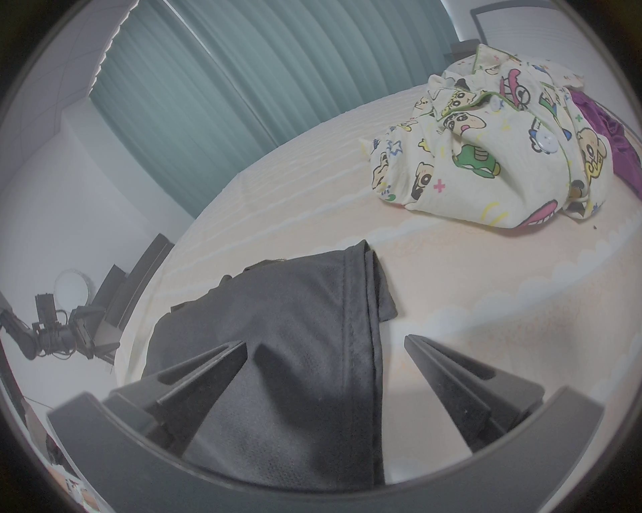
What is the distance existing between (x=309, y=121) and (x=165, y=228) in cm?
203.0

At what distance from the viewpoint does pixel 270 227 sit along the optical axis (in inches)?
9.57

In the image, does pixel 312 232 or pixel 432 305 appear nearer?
pixel 432 305

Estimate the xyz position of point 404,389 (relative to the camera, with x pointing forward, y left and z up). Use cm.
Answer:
(6.7, -4.1, -6.5)

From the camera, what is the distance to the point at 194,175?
1.543 m

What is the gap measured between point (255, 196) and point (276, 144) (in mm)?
1231

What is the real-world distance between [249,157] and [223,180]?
17.10 inches

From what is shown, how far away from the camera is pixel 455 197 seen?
0.091 metres

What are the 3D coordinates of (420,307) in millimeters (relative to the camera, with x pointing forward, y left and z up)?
(88, -57, -29)

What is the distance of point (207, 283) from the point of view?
241mm

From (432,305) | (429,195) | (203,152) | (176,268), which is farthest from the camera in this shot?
(203,152)

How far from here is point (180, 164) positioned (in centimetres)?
142.0

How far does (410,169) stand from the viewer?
0.128 meters

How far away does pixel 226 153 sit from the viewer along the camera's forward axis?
1365 millimetres

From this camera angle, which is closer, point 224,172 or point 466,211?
point 466,211

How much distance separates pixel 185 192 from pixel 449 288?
2.494 m

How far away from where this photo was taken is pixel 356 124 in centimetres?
43.3

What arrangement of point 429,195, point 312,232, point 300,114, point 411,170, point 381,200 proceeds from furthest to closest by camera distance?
point 300,114 > point 312,232 > point 381,200 > point 411,170 > point 429,195

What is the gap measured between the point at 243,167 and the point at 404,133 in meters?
1.741

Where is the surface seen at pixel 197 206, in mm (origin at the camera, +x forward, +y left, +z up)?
(1884, 1563, 647)

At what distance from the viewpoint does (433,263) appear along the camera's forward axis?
0.324 ft

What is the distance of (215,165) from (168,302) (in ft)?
5.609

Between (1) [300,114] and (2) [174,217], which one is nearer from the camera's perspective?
(1) [300,114]
